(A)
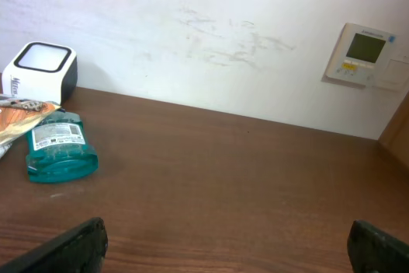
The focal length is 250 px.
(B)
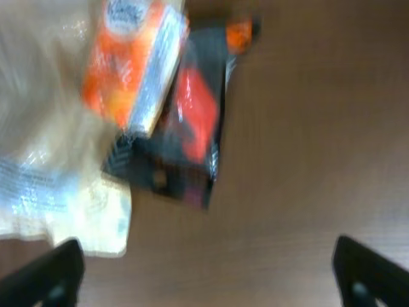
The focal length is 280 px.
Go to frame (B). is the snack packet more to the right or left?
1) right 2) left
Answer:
2)
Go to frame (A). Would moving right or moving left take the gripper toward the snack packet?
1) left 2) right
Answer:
1)
